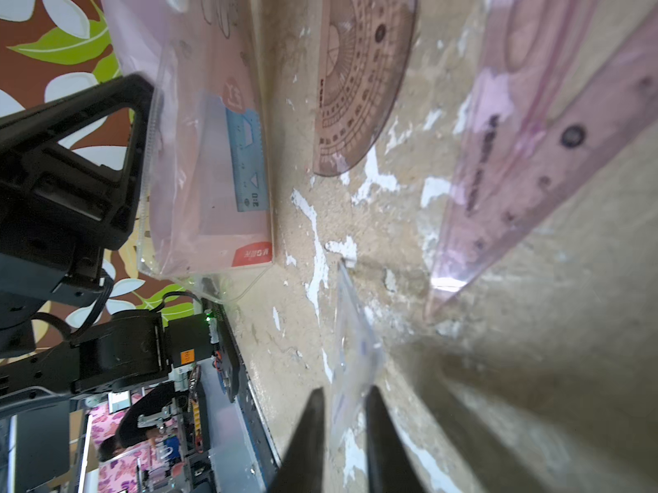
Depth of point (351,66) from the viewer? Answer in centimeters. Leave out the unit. 11.1
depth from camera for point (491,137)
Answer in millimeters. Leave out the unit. 67
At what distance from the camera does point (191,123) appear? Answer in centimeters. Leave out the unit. 14.2
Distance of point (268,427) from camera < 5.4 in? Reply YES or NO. NO
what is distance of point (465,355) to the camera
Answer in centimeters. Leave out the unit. 8.0
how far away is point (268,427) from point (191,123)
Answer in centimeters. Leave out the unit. 26.1
